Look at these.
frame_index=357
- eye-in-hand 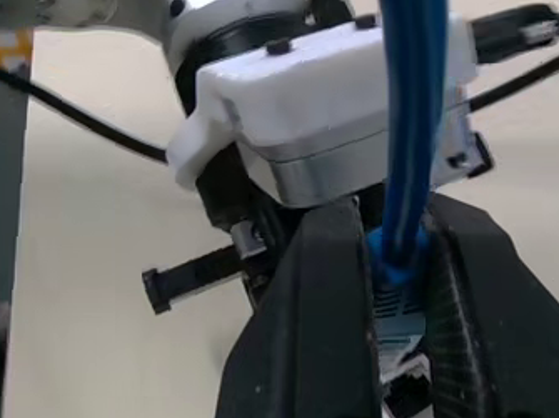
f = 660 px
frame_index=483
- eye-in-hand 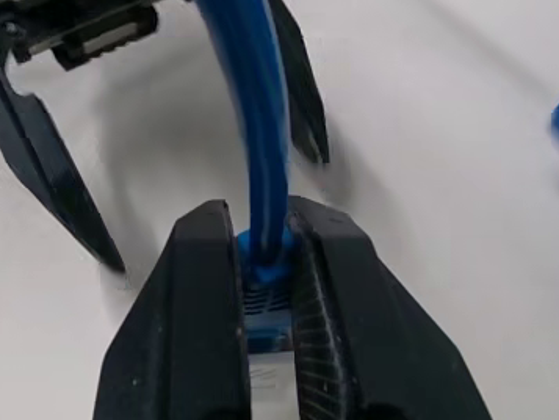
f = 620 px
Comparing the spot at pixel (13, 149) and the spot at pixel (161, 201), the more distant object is the spot at pixel (161, 201).
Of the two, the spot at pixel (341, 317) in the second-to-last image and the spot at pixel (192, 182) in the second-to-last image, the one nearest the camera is the spot at pixel (341, 317) in the second-to-last image.
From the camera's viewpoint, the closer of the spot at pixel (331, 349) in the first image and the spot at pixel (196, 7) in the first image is the spot at pixel (331, 349) in the first image.
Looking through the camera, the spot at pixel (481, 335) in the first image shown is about 66 mm away.
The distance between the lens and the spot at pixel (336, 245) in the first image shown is 78 mm.
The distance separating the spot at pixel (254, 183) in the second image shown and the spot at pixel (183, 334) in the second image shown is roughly 21 mm.
